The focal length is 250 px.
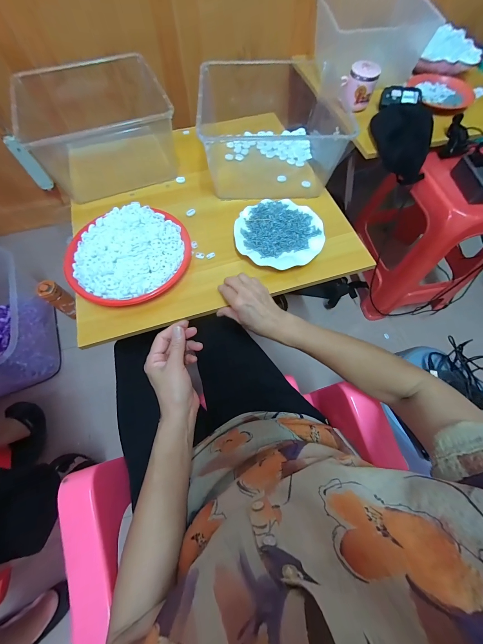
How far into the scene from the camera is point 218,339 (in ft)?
1.70

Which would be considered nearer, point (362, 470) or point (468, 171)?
point (362, 470)

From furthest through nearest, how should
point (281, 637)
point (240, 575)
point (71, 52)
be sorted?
point (71, 52)
point (240, 575)
point (281, 637)

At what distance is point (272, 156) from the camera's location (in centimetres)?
63.9

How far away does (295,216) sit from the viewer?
1.759 ft

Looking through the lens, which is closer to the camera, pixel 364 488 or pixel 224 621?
pixel 224 621

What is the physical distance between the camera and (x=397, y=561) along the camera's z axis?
0.18 meters

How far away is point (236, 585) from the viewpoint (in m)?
0.21

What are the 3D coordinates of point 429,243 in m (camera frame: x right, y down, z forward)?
(0.534, -0.223, 0.704)

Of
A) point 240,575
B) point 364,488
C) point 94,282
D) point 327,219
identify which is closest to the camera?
point 240,575

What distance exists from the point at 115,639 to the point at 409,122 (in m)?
1.04

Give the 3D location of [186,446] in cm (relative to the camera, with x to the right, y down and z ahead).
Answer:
(-7.0, 16.0, 31.8)

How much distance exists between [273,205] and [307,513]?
542 mm

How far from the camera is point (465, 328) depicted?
936 millimetres

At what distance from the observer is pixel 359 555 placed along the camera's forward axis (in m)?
0.19

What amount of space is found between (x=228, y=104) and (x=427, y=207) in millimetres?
770

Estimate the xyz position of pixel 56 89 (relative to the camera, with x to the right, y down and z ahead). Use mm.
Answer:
(-585, -736, 785)

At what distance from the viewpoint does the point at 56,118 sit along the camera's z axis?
2.740ft

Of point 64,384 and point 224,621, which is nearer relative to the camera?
point 224,621

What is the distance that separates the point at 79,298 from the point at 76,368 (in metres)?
0.61

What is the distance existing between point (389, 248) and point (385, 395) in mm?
826

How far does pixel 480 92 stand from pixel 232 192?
852 millimetres

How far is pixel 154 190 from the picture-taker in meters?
0.61
